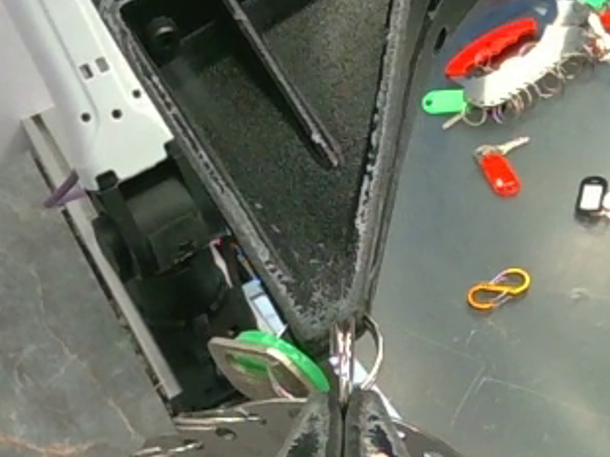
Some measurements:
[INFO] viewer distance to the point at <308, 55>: 18 centimetres
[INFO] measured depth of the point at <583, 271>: 63 centimetres
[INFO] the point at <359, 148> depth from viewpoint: 17 centimetres
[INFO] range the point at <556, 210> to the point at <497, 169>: 6 centimetres
